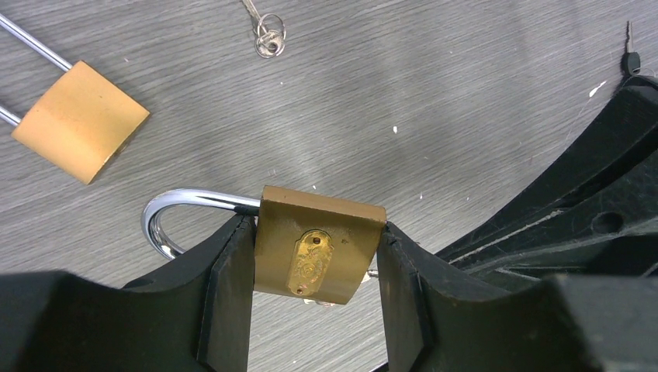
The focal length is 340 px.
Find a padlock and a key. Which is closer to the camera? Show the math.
Padlock: at (76, 128), depth ≈ 18.7 cm
Key: at (632, 57), depth ≈ 34.2 cm
Comparison: 18.7 < 34.2
Answer: padlock
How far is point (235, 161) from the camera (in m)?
0.23
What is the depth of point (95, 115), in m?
0.19
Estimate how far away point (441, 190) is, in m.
0.29
